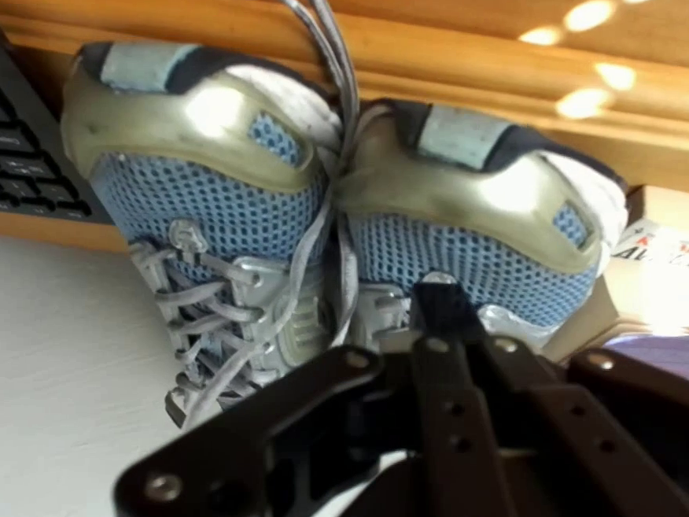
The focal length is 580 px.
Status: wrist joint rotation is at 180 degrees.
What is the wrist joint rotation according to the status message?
180 degrees

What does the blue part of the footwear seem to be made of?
Mesh fabric

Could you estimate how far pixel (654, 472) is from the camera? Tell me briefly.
The depth of pixel (654, 472) is 81 mm.

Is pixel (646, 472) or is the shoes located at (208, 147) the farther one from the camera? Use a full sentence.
Depth comparison of pixel (646, 472) and the shoes located at (208, 147): the farther is the shoes located at (208, 147).

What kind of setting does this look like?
It looks like a white surface beside orange-brown wood, with patches of bright light.

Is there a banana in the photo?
No, there is no banana in view.

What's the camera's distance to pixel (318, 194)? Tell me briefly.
Along the camera's viewing axis, pixel (318, 194) is 205 mm out.

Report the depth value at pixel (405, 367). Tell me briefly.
The z-distance from the camera to pixel (405, 367) is 127 mm.

